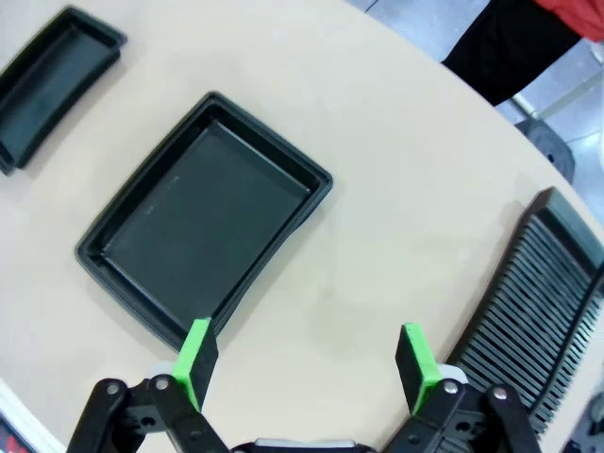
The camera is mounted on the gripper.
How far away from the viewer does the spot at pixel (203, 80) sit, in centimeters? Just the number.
30.6

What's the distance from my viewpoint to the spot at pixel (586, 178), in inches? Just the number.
56.4

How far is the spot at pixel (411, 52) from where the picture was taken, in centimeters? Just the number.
34.3

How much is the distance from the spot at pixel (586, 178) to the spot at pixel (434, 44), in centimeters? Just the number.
116.5

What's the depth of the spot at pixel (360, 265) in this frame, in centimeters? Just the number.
29.7

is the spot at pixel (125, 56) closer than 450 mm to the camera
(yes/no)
Yes.

